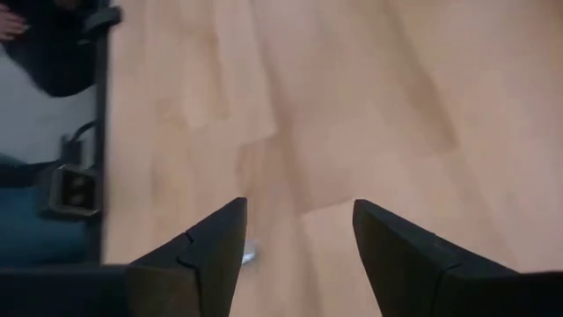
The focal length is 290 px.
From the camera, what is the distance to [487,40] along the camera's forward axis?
0.242 meters

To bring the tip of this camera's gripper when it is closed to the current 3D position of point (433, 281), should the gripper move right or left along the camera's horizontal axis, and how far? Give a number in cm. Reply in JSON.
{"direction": "right", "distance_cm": 2.2}

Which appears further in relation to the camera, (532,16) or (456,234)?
(532,16)

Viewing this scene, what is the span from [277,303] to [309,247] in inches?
1.92

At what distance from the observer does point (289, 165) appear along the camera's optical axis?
0.834 feet

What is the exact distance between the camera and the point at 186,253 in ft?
0.212

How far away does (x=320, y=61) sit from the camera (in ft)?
0.918

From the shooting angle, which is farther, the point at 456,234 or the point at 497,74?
the point at 497,74

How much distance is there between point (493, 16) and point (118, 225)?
0.398 m

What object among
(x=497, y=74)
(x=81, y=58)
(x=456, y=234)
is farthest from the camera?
(x=81, y=58)

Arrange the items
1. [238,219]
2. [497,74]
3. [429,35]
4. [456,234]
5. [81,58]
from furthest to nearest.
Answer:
[81,58], [429,35], [497,74], [456,234], [238,219]

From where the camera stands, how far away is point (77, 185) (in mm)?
269

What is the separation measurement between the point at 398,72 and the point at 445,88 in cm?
4.1

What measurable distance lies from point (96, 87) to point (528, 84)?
0.445m

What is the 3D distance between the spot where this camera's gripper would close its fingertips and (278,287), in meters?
0.142

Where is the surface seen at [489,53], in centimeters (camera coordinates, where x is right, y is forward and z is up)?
(17.8, 23.9, 9.0)

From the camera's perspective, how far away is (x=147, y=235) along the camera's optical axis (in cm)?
27.0

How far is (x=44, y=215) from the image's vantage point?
0.815 ft

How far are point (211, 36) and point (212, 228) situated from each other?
304mm

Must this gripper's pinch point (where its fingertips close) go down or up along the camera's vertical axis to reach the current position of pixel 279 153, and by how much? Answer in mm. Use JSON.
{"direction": "up", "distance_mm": 24}

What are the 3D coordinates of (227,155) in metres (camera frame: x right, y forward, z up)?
(-0.049, 0.274, 0.004)

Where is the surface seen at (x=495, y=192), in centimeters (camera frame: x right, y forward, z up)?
(15.8, 20.6, -2.4)

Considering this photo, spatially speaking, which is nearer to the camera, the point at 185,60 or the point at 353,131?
the point at 353,131

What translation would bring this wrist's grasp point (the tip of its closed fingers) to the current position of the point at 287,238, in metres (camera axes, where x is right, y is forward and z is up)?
(-0.003, 0.126, -0.046)

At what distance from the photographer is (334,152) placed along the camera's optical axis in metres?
0.247

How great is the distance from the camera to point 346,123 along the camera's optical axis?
25.3 centimetres

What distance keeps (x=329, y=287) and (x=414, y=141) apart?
134 mm
